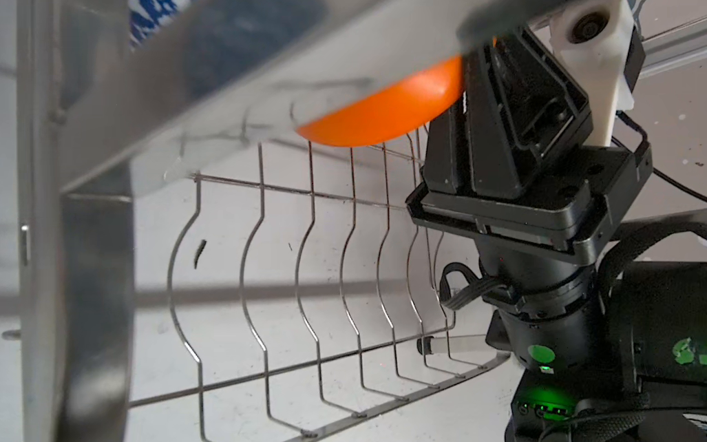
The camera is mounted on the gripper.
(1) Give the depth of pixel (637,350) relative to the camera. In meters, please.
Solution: I'd estimate 0.218 m.
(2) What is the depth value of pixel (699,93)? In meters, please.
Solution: Estimated at 0.668 m.
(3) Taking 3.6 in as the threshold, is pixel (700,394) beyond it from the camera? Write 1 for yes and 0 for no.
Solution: 1
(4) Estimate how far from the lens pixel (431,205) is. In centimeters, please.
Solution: 22.6 cm or so.
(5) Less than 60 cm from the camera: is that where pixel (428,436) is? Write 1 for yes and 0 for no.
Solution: 1
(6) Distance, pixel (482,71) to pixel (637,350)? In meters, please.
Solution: Straight line: 0.152 m.
